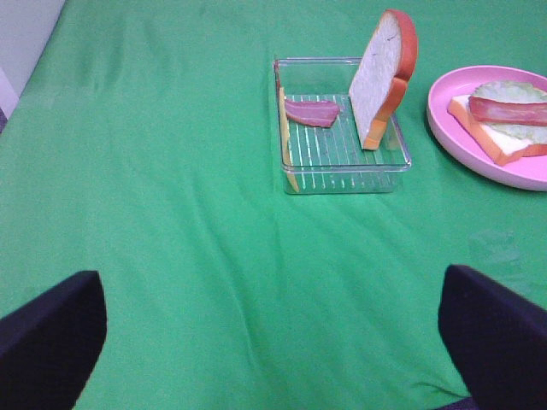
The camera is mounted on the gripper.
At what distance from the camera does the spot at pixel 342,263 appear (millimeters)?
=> 404 millimeters
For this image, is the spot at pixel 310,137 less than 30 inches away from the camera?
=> yes
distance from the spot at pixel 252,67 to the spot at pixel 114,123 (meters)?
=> 0.208 meters
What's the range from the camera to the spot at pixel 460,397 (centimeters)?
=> 33.3 centimeters
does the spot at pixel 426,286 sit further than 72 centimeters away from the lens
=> no
